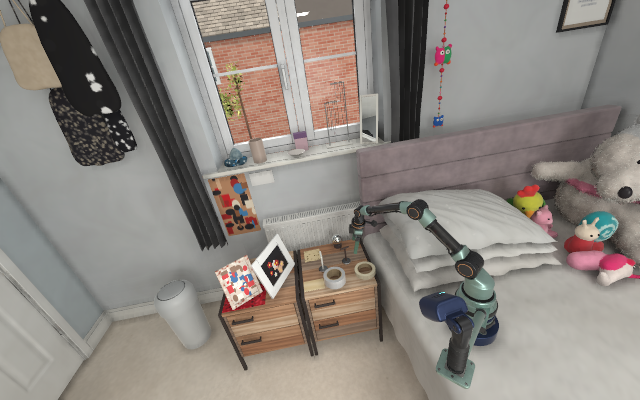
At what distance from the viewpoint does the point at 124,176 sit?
61.28 inches

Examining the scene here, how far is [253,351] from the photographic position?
1496 millimetres

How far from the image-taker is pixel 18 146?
141.4cm

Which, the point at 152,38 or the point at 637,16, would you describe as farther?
the point at 637,16

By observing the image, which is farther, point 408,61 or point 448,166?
point 448,166

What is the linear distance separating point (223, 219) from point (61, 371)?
1309mm

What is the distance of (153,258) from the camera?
183.8 centimetres

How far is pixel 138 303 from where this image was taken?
2.003 meters

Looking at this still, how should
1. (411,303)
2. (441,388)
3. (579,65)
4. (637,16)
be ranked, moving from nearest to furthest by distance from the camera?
(441,388), (411,303), (637,16), (579,65)

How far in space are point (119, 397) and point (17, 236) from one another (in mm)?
1087

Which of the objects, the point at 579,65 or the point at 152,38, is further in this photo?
the point at 579,65

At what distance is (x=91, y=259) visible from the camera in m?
1.781

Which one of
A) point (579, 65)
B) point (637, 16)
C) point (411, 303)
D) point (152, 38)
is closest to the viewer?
point (411, 303)

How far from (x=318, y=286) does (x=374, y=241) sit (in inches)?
17.20

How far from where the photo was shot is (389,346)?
5.155ft

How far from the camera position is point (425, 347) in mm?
1035

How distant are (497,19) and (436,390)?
1811mm

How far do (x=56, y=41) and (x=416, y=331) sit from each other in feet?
6.268

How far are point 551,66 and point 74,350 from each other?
11.301 feet

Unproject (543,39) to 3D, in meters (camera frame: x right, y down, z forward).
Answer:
(1.260, -0.905, 1.498)

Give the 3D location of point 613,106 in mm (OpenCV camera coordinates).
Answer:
(1651, -526, 1494)

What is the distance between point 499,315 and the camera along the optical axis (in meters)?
1.073

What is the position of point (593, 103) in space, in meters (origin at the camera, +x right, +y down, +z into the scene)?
(1.693, -0.597, 1.644)
